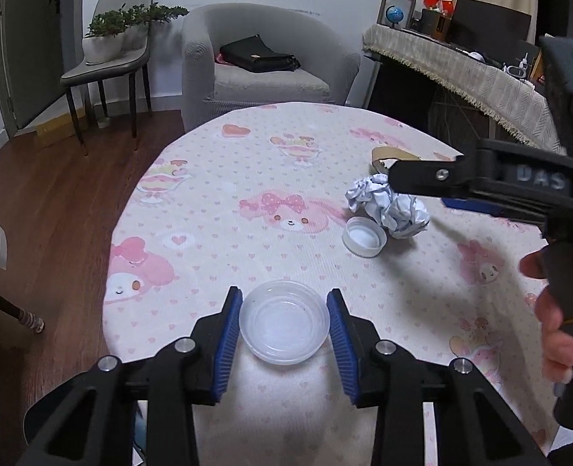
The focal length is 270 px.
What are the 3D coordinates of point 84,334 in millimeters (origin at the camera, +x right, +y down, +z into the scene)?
(-542, 277, 538)

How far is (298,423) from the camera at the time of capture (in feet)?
0.340

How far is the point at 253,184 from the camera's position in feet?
0.701

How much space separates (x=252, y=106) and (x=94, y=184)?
738 millimetres

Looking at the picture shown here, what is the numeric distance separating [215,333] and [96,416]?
52mm

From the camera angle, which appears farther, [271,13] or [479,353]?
[271,13]

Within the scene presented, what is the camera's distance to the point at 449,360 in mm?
132

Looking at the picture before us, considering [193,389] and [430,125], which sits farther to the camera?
[430,125]

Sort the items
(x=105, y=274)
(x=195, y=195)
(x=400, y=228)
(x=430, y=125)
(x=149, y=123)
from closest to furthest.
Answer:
(x=400, y=228)
(x=195, y=195)
(x=105, y=274)
(x=149, y=123)
(x=430, y=125)

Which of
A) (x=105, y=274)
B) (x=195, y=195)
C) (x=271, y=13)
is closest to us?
(x=195, y=195)

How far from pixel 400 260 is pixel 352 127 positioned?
0.214 m

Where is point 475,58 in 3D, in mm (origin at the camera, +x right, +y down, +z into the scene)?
(761, -692, 707)

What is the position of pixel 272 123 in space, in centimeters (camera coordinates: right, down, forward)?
(-1.7, -12.7, 29.6)

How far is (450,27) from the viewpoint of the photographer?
108.2cm

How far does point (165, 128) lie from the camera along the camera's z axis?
1.265 metres

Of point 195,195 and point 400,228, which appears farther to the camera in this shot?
point 195,195

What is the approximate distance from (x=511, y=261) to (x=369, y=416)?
0.220 metres

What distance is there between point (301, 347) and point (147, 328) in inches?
3.15

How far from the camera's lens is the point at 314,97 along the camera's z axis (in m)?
0.996

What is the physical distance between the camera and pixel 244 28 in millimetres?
1074

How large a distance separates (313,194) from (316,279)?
0.267 feet

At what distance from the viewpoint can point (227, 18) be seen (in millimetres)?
994

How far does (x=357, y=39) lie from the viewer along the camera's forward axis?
4.302 feet
